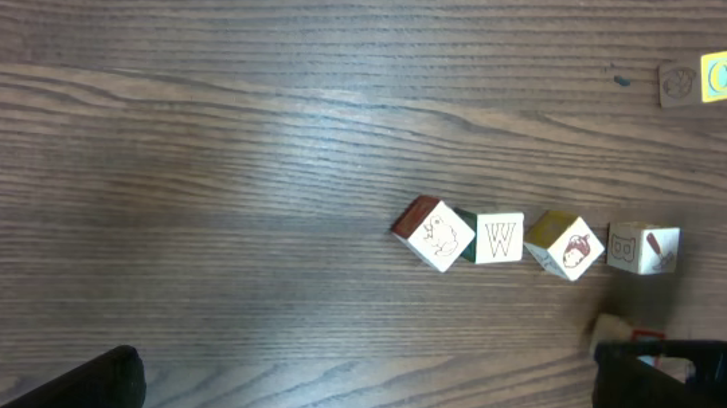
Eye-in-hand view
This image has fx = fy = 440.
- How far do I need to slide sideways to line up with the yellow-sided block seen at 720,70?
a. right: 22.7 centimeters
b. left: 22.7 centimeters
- a
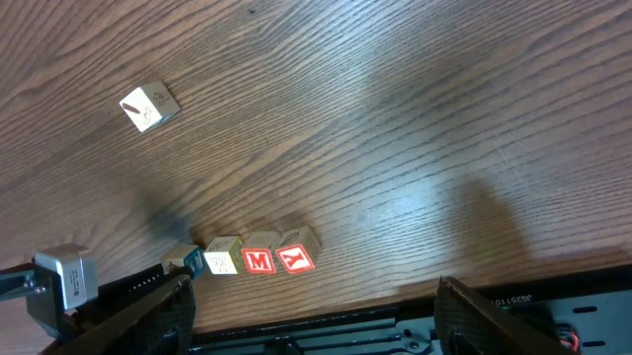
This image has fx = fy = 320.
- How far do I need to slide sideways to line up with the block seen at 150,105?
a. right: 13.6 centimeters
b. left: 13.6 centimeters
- b
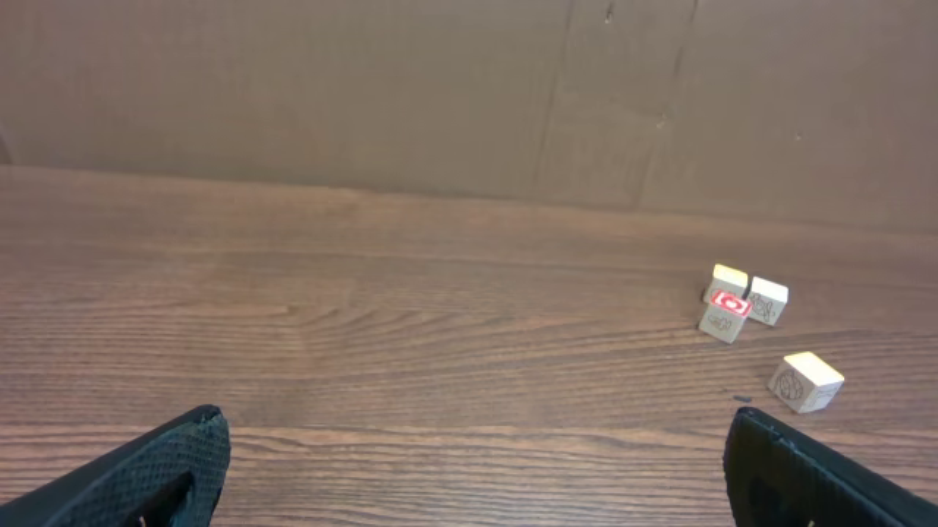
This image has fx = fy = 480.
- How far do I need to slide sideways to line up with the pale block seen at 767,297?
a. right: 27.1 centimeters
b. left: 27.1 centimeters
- a
